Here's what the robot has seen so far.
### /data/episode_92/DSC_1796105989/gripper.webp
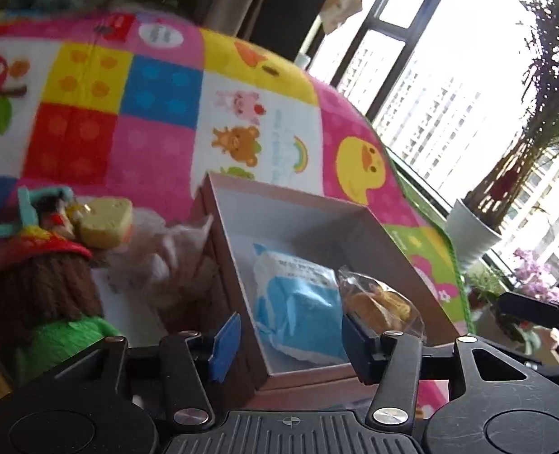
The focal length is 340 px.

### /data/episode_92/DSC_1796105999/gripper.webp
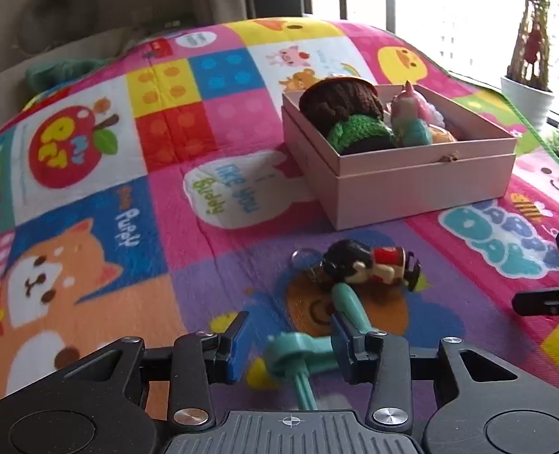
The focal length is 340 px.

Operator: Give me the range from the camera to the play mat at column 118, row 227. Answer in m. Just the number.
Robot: 0.315
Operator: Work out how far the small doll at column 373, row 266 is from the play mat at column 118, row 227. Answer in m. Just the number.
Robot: 0.247
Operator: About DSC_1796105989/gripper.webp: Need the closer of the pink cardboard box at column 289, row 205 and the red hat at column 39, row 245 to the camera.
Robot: red hat
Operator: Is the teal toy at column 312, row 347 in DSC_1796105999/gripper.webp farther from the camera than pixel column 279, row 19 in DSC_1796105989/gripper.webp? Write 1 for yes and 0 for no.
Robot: 0
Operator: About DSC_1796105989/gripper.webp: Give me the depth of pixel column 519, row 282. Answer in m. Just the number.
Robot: 1.235
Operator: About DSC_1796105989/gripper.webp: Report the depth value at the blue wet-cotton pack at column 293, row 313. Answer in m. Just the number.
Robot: 0.233
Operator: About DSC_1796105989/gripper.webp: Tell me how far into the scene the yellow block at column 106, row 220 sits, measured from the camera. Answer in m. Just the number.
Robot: 0.248
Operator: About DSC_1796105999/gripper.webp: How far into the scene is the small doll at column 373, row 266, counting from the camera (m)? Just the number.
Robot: 0.215
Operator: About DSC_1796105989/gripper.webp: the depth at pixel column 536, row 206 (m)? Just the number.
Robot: 1.605
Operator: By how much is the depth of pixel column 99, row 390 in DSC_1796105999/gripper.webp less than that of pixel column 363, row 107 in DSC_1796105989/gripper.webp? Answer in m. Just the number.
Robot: 2.695
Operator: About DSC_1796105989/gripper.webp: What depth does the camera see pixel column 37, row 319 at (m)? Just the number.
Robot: 0.139
